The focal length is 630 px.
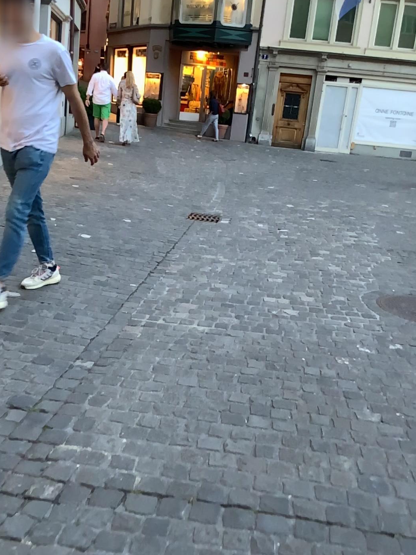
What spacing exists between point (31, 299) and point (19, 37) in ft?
4.81

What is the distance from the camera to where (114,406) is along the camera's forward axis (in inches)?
102

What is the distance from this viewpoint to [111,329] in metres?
3.45

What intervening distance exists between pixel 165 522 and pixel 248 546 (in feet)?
0.84

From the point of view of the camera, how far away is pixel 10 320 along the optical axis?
3.36m

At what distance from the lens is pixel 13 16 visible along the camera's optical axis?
10.6ft

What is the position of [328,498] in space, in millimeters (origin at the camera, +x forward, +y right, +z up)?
(2100, 397, -727)

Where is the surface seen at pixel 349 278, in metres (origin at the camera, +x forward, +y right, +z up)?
(4.84, 1.08, -0.01)

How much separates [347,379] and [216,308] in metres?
1.12

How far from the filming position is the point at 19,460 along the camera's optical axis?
215cm

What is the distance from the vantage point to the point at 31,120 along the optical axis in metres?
3.41

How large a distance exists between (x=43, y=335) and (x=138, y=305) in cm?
78

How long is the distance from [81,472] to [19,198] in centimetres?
182

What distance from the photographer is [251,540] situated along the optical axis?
1.86 meters

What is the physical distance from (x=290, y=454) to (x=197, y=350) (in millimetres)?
1030

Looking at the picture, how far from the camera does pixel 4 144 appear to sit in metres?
3.45

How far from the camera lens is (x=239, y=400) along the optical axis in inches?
108

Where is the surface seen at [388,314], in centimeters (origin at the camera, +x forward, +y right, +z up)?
(413, 117, -24)
